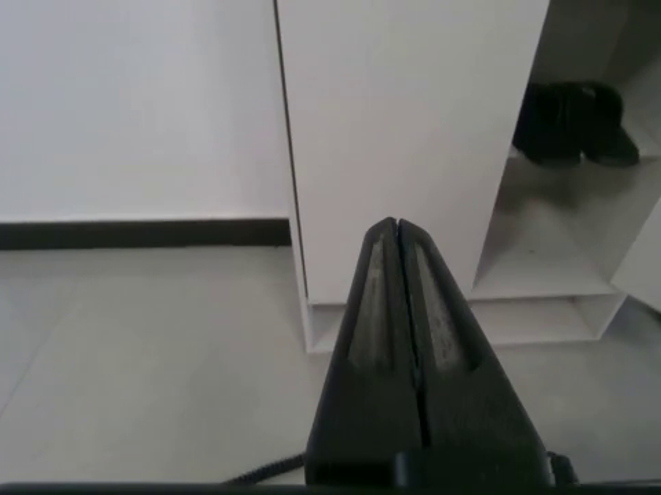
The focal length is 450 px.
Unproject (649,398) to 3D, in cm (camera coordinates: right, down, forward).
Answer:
(53.5, 25.3, 70.9)

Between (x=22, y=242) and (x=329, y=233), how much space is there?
2.276 feet

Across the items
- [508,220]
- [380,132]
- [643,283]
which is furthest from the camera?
[508,220]

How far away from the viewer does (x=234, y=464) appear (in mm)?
660

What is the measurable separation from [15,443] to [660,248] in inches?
38.78

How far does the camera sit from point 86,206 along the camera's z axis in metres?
0.89

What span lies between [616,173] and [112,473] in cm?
88.1

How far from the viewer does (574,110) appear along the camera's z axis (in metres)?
0.63

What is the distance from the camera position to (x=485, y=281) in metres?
0.72

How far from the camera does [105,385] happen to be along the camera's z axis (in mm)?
741

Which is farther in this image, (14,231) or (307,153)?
(14,231)

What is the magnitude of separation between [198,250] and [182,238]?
4.6 centimetres

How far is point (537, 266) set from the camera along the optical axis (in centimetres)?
73.8

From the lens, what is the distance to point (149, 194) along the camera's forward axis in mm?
877

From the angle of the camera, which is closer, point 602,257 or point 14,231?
point 602,257

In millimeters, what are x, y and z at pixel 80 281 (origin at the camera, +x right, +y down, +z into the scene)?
(-480, 65, 892)

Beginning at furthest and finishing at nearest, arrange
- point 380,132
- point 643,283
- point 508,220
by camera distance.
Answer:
point 508,220 > point 643,283 > point 380,132

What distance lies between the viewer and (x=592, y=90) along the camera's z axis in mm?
634

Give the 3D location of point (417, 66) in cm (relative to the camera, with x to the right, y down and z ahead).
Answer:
(9.1, -18.9, 46.4)

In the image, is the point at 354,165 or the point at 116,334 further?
the point at 116,334

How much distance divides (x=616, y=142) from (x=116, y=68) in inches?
29.26

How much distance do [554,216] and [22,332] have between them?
0.98 metres

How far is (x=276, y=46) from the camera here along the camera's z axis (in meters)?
0.45
